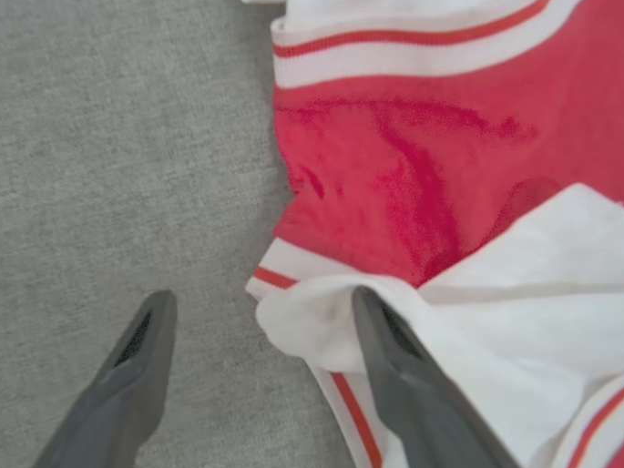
How far is the surface at [97, 166] from me, looking through this camera in cm? -> 16.6 cm.
How far does the surface at [219, 381] lie from the point of view of this shot in cm? -> 15.7 cm.
I need to know if the surface at [395, 214] is closer than 40 cm to the camera. True or false? -> True.
Estimate how far from the lens the surface at [197, 234] is. Report lengths in cm. -> 16.5 cm.
Depth of the surface at [535, 82] from the viewer in cm? -> 17.1 cm.
